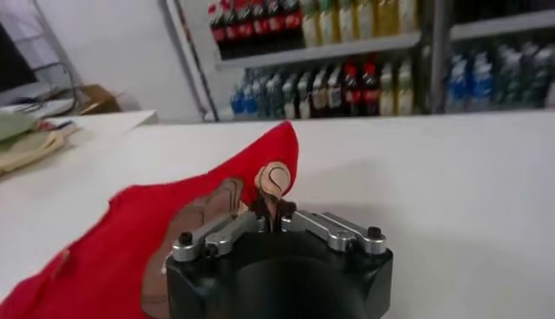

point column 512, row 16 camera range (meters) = 0.91
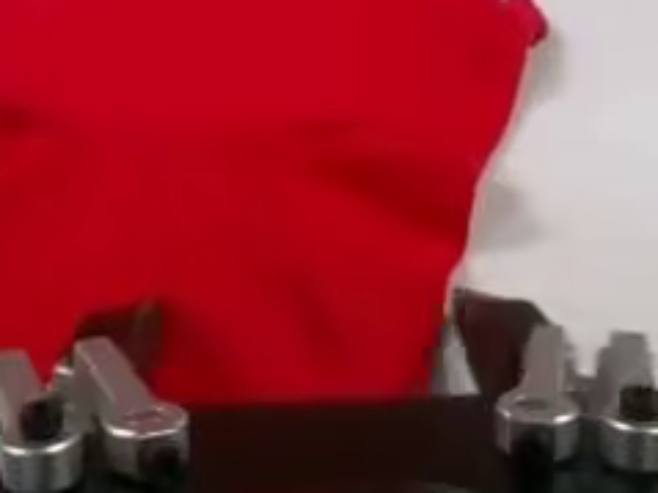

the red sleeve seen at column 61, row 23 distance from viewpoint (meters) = 0.36
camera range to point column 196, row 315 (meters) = 0.24
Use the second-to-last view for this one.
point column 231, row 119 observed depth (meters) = 1.51
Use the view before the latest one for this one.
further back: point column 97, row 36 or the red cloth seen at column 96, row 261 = point column 97, row 36
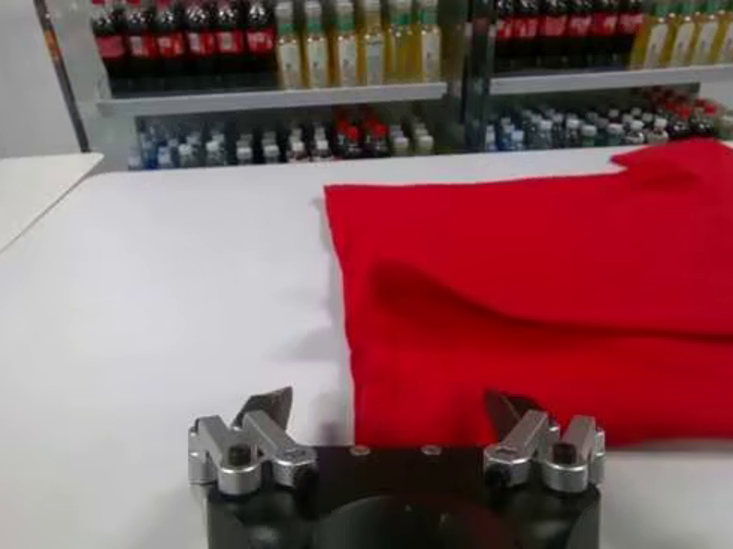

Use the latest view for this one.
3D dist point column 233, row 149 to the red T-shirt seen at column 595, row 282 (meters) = 1.20
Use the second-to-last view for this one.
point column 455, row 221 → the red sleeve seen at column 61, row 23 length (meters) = 0.19
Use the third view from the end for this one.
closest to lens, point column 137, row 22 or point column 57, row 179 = point column 57, row 179
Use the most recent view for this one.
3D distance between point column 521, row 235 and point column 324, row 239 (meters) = 0.16
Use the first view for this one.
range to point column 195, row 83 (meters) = 2.22
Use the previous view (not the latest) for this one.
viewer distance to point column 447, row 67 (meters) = 0.35
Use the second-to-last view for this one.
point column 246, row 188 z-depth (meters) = 0.28
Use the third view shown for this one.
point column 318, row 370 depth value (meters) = 0.28
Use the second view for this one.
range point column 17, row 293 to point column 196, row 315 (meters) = 0.05
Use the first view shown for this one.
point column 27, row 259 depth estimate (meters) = 0.35
